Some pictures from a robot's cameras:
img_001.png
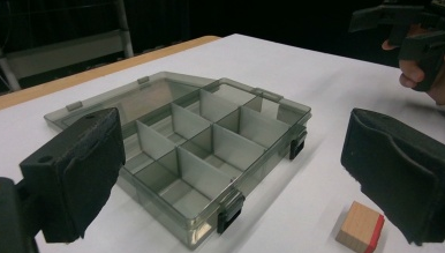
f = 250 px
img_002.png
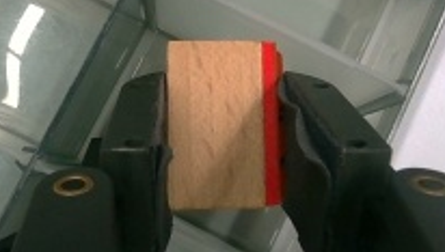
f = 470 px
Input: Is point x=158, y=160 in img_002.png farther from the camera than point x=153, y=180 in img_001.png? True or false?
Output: false
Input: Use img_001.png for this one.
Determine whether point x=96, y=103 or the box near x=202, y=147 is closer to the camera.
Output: the box near x=202, y=147
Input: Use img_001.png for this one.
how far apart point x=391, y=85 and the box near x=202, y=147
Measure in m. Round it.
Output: 0.39 m
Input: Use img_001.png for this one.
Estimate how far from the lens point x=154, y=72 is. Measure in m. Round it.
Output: 0.48 m
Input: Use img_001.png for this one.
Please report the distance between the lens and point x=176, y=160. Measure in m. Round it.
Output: 0.23 m
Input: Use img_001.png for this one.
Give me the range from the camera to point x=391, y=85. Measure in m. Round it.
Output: 0.45 m
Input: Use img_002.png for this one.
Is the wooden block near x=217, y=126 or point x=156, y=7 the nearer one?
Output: the wooden block near x=217, y=126
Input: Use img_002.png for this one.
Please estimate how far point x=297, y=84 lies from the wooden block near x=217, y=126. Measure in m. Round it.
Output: 0.02 m
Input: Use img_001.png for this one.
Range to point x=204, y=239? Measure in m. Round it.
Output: 0.19 m
